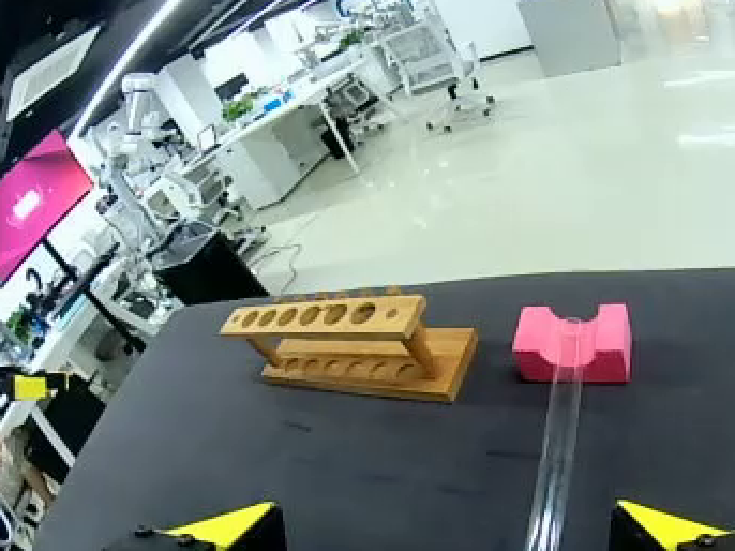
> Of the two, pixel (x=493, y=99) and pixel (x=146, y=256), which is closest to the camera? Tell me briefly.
Of pixel (x=493, y=99) and pixel (x=146, y=256), the shallower in depth is pixel (x=146, y=256).
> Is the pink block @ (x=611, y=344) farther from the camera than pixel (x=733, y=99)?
nope
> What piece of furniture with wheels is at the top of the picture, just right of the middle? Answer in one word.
Chair
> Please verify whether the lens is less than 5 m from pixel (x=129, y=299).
yep
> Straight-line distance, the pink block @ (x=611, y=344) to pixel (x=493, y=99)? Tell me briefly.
Measured in 3D, the distance from the pink block @ (x=611, y=344) to pixel (x=493, y=99) is 3.6 m.
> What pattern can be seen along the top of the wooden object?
It has a row of round holes running along it.
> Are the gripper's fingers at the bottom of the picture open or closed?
Wide open
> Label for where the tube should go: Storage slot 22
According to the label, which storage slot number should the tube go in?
The tube should go in storage slot 22.
